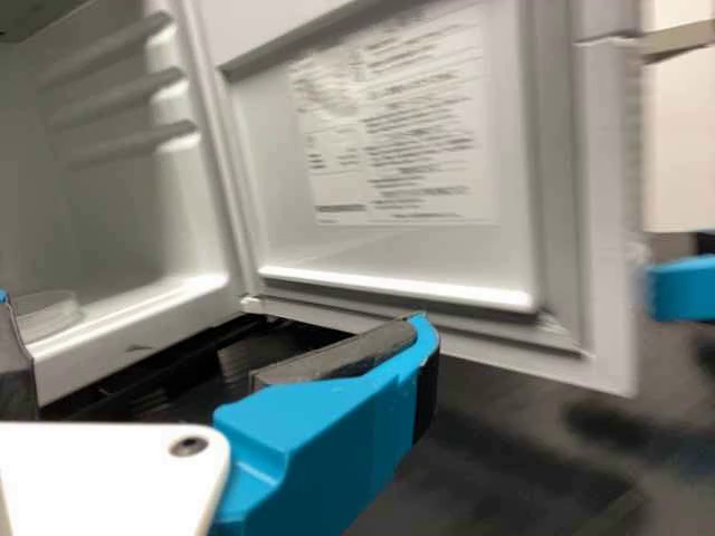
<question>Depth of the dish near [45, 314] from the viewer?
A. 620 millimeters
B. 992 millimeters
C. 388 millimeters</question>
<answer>C</answer>
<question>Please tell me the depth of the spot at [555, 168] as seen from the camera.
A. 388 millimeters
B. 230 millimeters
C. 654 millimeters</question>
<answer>B</answer>
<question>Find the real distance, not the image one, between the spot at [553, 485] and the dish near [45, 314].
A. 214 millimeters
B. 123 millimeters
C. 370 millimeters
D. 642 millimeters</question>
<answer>C</answer>
